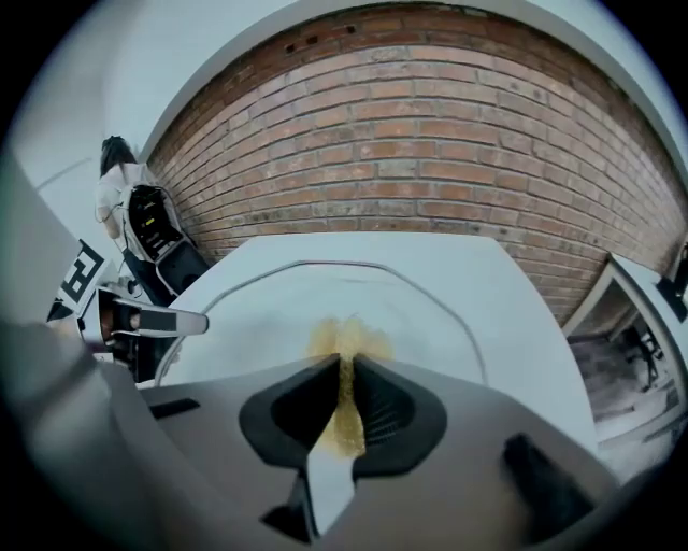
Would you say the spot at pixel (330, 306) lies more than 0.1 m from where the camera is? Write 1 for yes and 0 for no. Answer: 1
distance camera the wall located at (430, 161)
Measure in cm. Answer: 38.9 cm
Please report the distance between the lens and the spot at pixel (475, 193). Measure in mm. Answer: 395 mm
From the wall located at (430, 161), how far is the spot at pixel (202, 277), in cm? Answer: 76.2 cm
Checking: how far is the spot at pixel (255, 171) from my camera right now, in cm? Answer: 54.7 cm
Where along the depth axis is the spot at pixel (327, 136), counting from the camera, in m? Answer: 0.418 m
